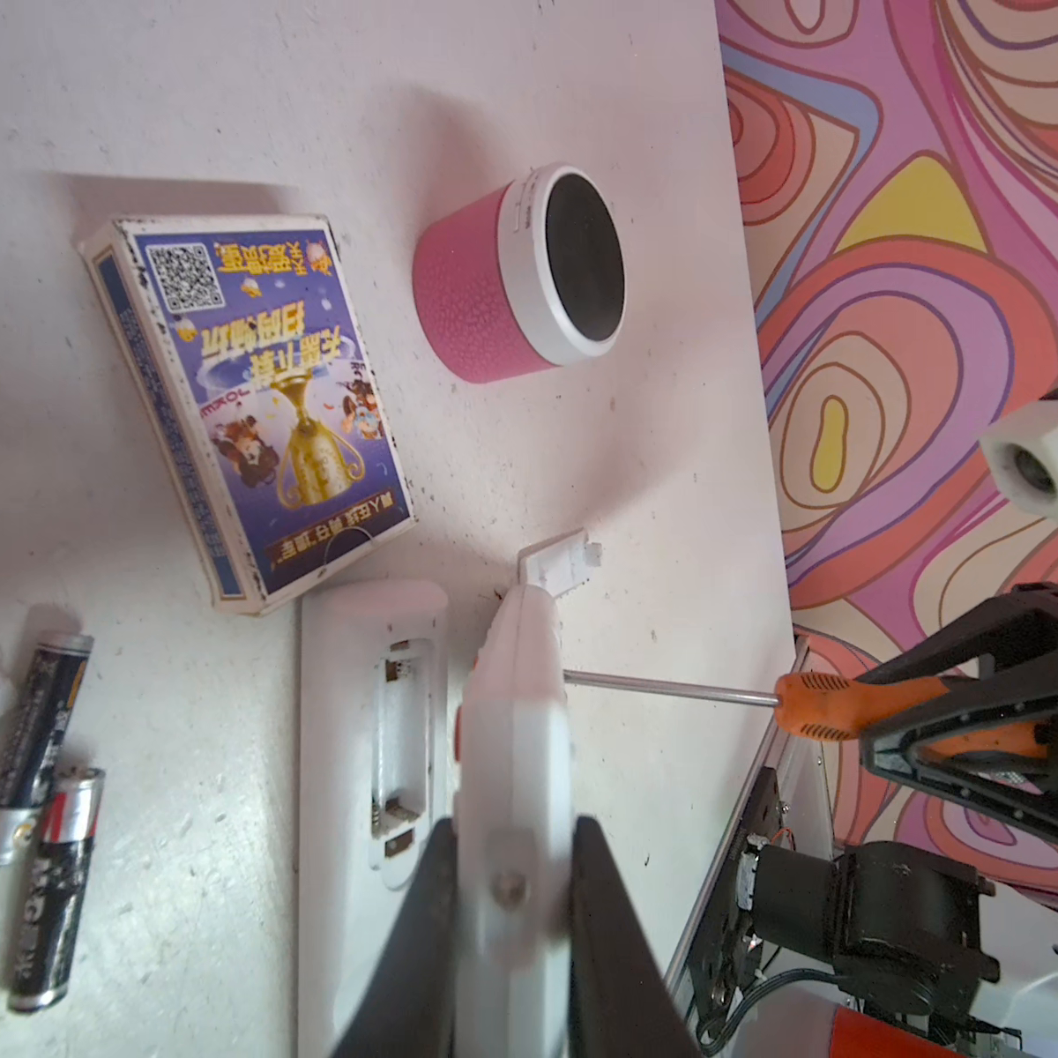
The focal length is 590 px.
The small printed box at 224,295 doesn't move. Which way, right or left, does the pink speaker need to travel in the image to reach it? left
Compared with 3.6cm, is the small printed box at 224,295 narrower? Write 1 for yes and 0 for no. 0
Does the pink speaker come in wider than 4cm? Write 1 for yes and 0 for no. 1
